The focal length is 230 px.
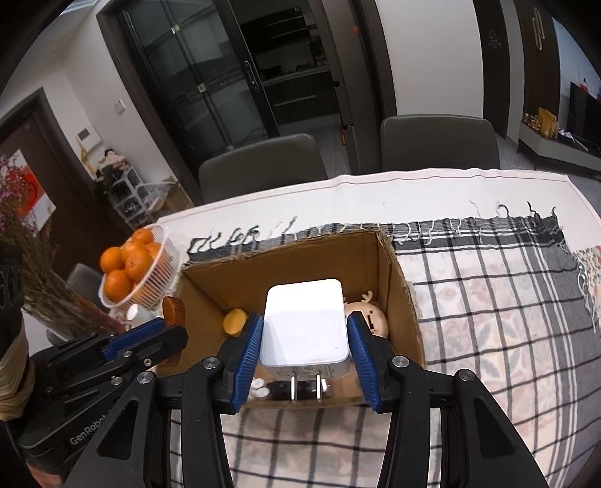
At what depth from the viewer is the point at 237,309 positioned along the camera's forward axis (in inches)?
12.50

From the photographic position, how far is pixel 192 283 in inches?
10.32

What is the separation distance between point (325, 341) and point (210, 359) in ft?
0.17

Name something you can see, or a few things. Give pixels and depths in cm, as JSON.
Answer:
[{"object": "smooth white plug adapter", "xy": [305, 324], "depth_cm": 11.0}]

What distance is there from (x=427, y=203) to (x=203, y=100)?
4.803ft

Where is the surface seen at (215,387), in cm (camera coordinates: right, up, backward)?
(-3.1, -4.5, -6.7)

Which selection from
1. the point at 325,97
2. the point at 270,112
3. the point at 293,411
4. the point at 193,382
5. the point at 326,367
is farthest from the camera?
the point at 325,97

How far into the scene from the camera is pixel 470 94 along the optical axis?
814 millimetres

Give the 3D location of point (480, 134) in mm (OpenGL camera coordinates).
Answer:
(488, 343, -433)

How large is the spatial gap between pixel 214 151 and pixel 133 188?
0.70 meters

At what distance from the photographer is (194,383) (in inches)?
2.48

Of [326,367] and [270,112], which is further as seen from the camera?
[270,112]

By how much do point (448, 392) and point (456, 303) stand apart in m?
0.28

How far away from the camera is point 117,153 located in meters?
1.25

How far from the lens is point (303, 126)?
108.97 inches

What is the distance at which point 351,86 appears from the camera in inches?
44.13

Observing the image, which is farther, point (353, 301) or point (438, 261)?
point (438, 261)

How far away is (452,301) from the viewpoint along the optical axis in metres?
0.28
